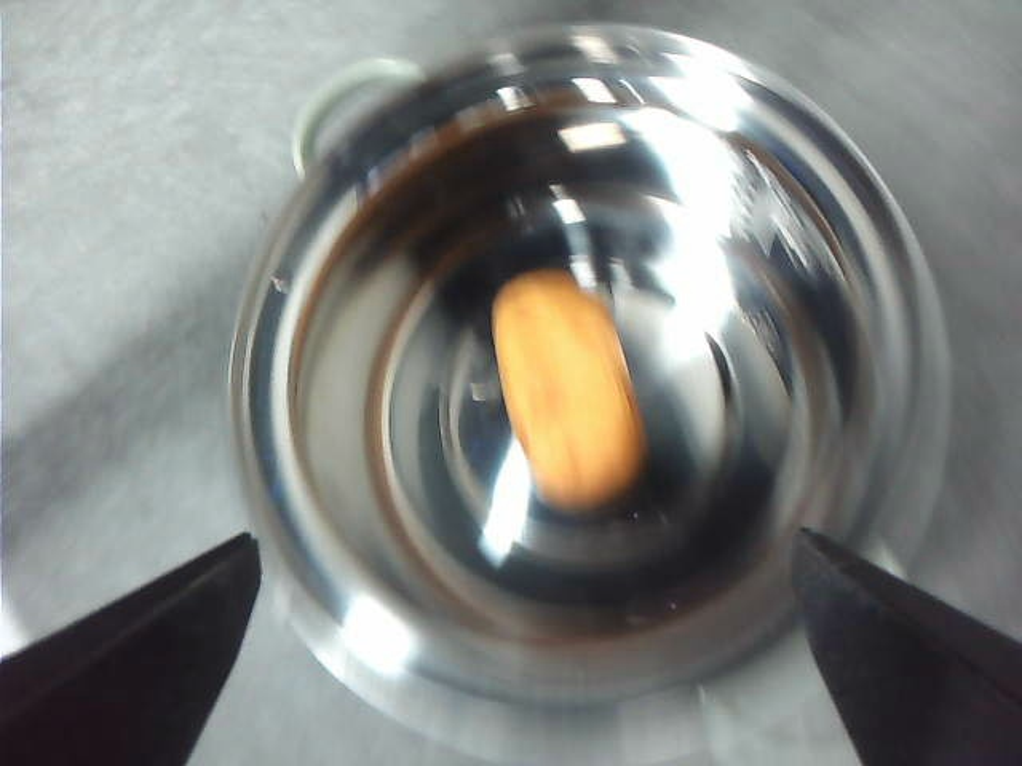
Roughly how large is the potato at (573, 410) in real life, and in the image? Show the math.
True size ≈ 9.9 cm
Opposite edges: (535, 272), (599, 505)
Size in the image = sqrt((599 - 535)^2 + (505 - 272)^2) = 242 px
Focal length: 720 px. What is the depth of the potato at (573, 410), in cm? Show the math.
Depth = focal length * true size / size in the image = 720 * 9.9 / 242 = 29.5 cm
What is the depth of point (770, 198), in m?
0.249
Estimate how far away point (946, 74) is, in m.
0.379
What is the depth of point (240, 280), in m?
0.431
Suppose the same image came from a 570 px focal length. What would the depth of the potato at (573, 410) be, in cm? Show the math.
Depth = focal length * true size / size in the image = 570 * 9.9 / 242 = 23.3 cm
